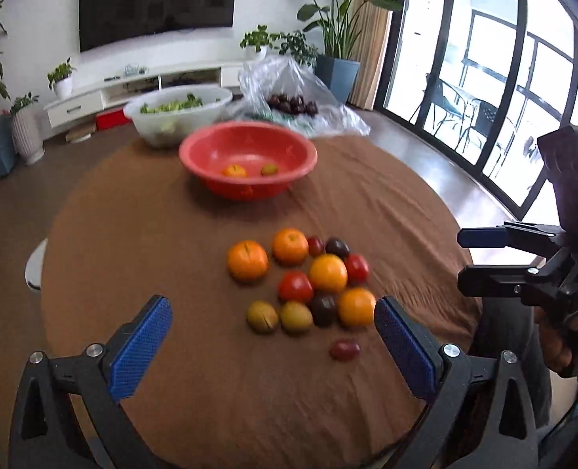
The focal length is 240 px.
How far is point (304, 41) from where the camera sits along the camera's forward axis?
1.74 meters

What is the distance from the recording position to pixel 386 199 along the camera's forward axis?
388mm

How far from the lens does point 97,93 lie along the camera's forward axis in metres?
1.20

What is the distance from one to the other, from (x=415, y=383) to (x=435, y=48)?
2.87 metres

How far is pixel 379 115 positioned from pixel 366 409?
2.90m

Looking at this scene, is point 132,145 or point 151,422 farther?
point 132,145

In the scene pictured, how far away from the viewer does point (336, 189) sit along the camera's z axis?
1.272 feet

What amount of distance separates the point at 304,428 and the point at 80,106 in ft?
7.30

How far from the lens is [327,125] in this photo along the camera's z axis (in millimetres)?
455

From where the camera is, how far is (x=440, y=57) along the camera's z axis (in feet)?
5.24

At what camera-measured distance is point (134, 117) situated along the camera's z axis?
0.35 metres

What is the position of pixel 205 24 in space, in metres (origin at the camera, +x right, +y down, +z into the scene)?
(-0.679, -1.793, 1.412)

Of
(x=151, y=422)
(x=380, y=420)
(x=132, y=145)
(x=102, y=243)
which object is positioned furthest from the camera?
(x=132, y=145)

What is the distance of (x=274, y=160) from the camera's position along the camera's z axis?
411 mm

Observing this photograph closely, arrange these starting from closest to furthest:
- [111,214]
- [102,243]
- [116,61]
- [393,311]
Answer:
[393,311] < [102,243] < [111,214] < [116,61]

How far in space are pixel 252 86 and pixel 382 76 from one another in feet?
8.53

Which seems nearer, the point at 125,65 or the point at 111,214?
the point at 111,214

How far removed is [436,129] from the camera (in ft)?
6.79

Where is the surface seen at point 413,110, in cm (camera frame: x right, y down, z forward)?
(139.9, -134.5, 219.4)

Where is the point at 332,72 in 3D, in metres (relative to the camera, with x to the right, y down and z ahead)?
(0.424, -1.472, 1.867)

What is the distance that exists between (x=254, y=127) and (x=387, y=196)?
0.864 ft

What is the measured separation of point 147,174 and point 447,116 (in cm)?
267.9
